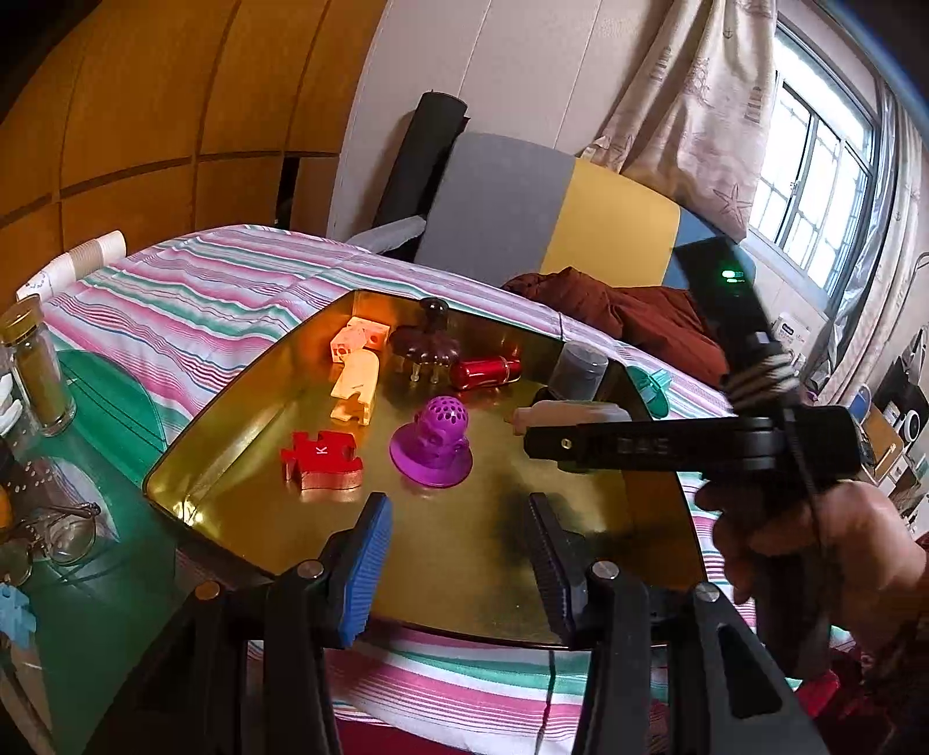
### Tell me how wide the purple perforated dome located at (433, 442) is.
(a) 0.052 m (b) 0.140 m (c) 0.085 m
(a)

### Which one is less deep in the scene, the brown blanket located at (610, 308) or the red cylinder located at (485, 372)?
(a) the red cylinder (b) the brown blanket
(a)

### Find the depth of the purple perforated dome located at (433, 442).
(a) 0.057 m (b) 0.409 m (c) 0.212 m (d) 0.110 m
(c)

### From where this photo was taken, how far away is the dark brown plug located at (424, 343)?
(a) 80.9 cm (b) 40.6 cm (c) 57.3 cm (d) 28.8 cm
(d)

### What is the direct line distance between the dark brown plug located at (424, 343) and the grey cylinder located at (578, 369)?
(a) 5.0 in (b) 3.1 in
(a)

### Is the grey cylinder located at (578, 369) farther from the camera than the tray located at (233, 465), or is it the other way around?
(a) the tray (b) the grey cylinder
(b)

